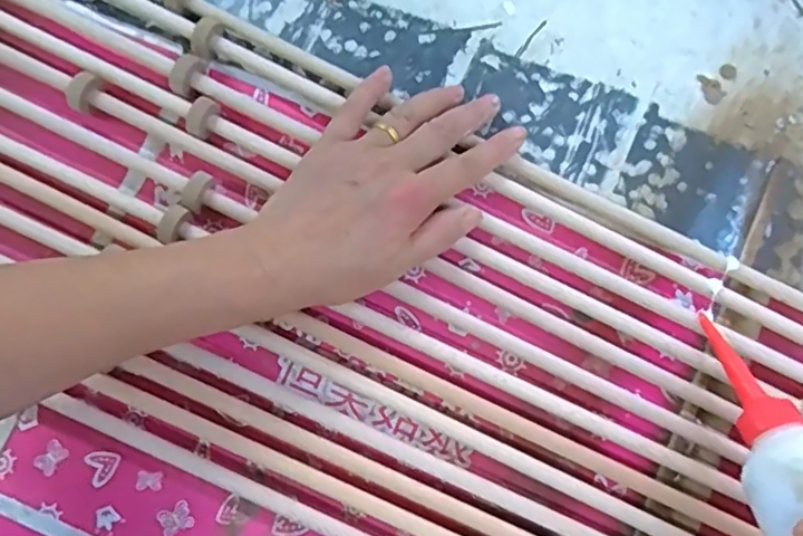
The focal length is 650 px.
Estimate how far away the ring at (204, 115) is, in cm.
40.9
